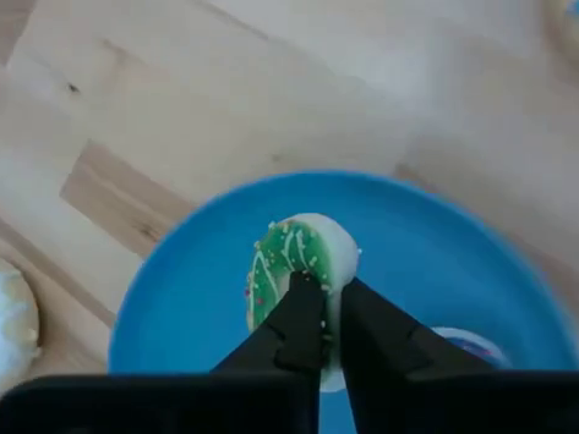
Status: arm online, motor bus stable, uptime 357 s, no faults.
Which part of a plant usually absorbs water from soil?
The roots
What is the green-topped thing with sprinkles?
It is a donut with green icing.
How much distance lies between the spot at 534,51 and the green-iced donut located at 290,269, point to point? A rough figure will do.
6 inches
Compared with the green-iced donut located at 290,269, is the spot at 377,72 closer to the camera? Answer yes or no.
No
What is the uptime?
357 s
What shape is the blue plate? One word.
Round
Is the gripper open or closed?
The gripper is closed on an object.
